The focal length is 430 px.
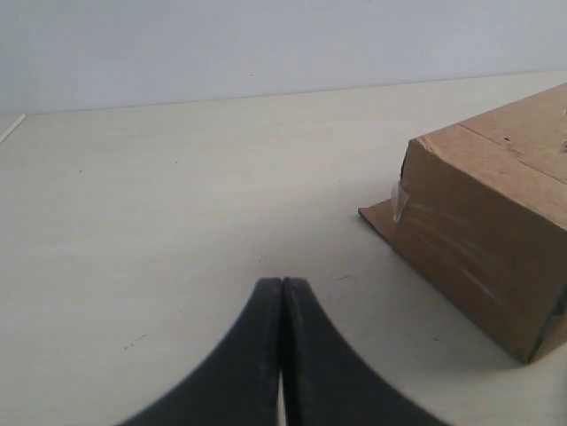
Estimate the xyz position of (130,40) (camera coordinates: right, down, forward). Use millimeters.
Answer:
(-209, -212, 609)

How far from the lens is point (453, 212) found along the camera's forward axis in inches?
11.65

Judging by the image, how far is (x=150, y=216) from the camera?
440mm

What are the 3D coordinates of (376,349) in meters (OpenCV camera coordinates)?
(0.065, 0.106, 0.298)

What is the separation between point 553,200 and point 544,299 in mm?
57

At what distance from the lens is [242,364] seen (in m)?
0.075

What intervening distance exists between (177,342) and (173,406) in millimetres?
271

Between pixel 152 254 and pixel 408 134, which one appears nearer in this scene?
pixel 152 254

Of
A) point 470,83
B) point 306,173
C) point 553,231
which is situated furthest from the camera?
point 470,83

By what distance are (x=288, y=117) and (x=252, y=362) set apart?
54.7 cm

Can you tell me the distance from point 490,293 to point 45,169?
495 millimetres

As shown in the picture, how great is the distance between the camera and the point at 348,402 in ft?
0.211

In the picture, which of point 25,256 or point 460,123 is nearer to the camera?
point 460,123

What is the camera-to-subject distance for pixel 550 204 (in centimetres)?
24.8

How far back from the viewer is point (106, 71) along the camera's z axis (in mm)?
634

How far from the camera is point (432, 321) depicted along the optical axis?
31.3 cm

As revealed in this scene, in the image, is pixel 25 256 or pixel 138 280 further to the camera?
pixel 25 256

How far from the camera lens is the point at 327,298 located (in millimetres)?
337

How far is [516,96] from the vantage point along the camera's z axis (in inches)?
23.95

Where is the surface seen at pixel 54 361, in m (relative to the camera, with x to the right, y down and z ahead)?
(-0.159, 0.118, 0.309)

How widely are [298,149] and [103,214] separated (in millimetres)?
231

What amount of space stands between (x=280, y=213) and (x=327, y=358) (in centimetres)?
35.1

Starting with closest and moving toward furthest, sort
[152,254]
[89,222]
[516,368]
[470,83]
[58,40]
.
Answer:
[516,368]
[152,254]
[89,222]
[58,40]
[470,83]
